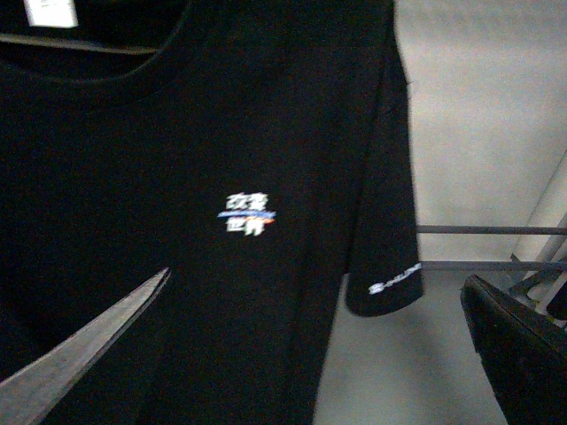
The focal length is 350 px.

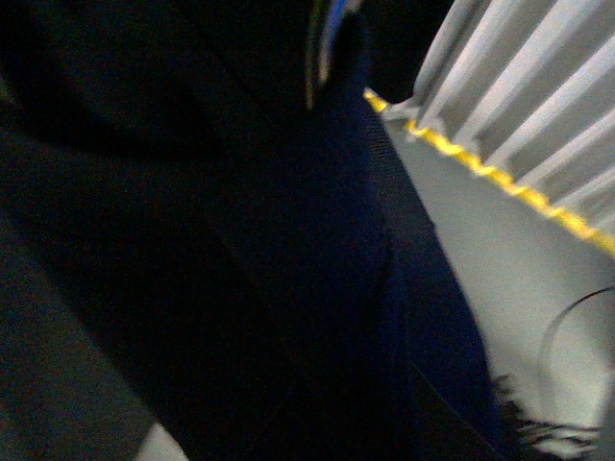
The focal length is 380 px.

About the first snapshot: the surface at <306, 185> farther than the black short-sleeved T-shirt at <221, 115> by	4.6 cm
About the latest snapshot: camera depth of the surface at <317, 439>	5.7 cm
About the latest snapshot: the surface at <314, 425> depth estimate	5.9 cm
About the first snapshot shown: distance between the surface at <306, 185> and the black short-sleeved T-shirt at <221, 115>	9.0 cm
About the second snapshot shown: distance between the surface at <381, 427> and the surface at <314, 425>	1.2 cm
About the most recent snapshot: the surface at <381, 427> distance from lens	6.3 cm
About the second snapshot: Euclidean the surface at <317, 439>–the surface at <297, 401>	0.7 cm
